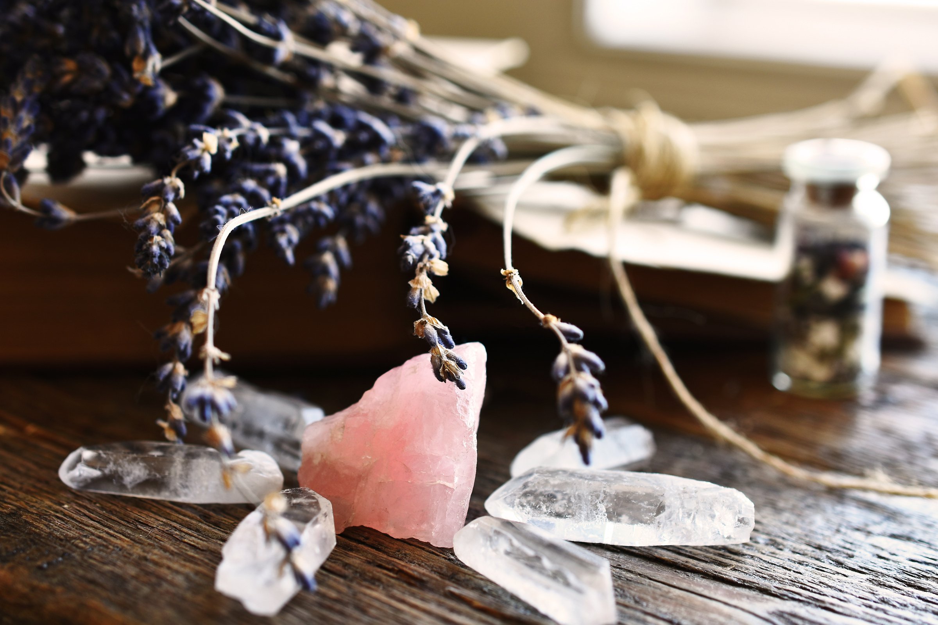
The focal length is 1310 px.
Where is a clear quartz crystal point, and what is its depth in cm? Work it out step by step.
Location: (624, 508)
Opposite edges: (491, 497), (753, 517)
Size in pixels = √((753 − 491)² + (517 − 497)²) = 263 px
Actual size ≈ 5.1 cm
Depth = focal length × actual size / size in pixels = 1310 × 5.1 / 263 = 25.4 cm
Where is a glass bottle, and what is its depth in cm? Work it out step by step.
Location: (832, 268)
Opposite edges: (823, 395), (840, 139)
Size in pixels = √((840 − 823)² + (395 − 139)²) = 257 px
Actual size ≈ 6.5 cm
Depth = focal length × actual size / size in pixels = 1310 × 6.5 / 257 = 33.1 cm
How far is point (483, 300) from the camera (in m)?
0.359
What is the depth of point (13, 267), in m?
0.315
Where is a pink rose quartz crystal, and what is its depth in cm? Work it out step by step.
Location: (401, 452)
Opposite edges: (335, 519), (485, 354)
Size in pixels = √((485 − 335)² + (519 − 354)²) = 223 px
Actual size ≈ 4.3 cm
Depth = focal length × actual size / size in pixels = 1310 × 4.3 / 223 = 25.3 cm
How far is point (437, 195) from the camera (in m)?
0.261
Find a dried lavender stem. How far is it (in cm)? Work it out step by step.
Location: (279, 210)
Opposite edges: (205, 308), (425, 163)
Size in pixels = √((425 − 205)² + (308 − 163)²) = 263 px
Actual size ≈ 5.4 cm
Depth = focal length × actual size / size in pixels = 1310 × 5.4 / 263 = 26.9 cm
